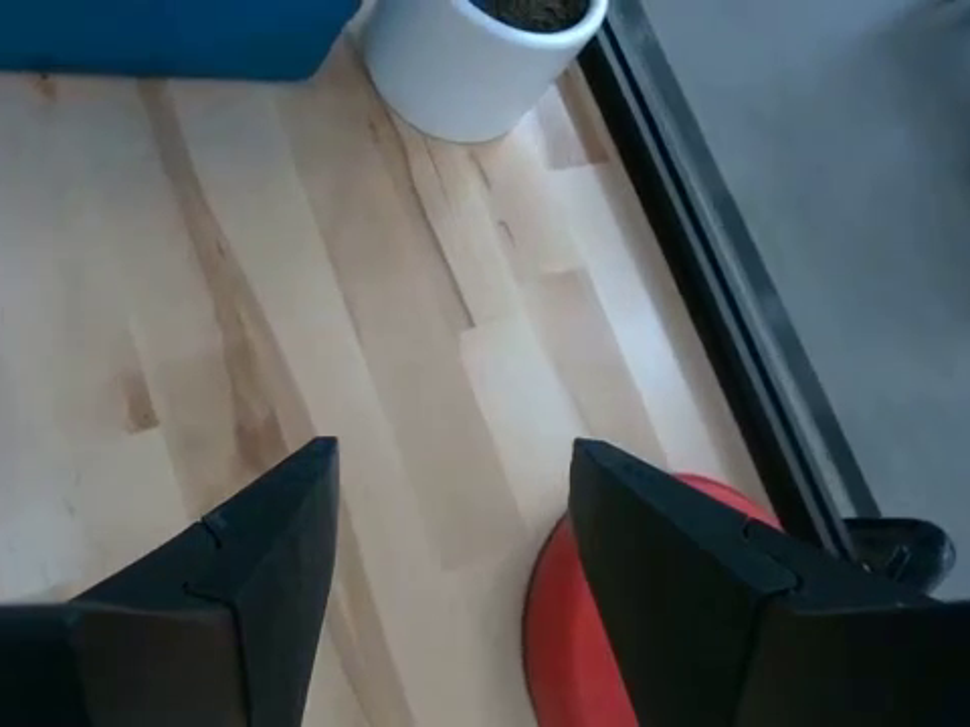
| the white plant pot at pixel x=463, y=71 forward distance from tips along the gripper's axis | 22 cm. |
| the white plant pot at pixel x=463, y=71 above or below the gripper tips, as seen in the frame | Above. |
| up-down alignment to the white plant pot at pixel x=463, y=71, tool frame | Up by 7 cm. |
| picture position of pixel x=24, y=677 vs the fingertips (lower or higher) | Lower. |
